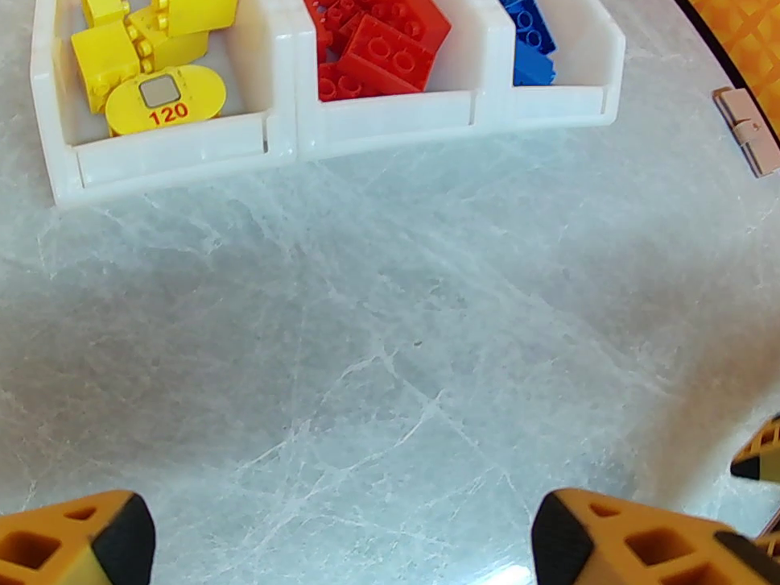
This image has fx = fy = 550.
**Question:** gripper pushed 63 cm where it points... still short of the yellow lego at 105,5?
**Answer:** Nope.

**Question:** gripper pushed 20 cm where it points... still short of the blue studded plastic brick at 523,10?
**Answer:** Yep.

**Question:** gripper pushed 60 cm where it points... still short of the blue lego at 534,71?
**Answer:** Nope.

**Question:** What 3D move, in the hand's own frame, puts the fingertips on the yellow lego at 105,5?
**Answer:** Left: 11.7 cm / up: 8.5 cm / forward: 25.4 cm.

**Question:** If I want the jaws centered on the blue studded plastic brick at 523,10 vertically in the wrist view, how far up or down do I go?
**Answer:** Up: 7.7 cm.

